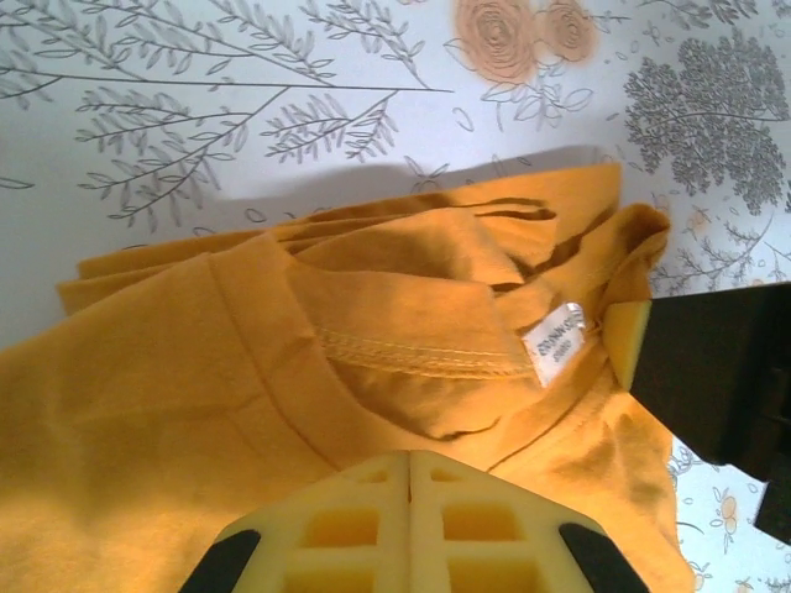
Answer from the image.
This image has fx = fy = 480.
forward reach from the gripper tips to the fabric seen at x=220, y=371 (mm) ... 23
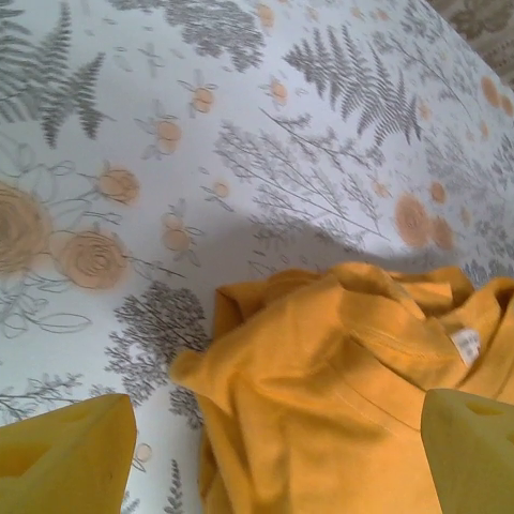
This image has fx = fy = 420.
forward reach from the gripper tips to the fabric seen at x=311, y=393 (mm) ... 62
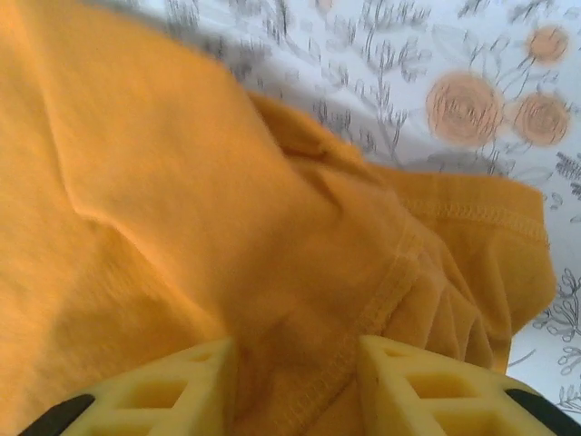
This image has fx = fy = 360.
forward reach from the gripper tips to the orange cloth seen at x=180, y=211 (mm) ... 34
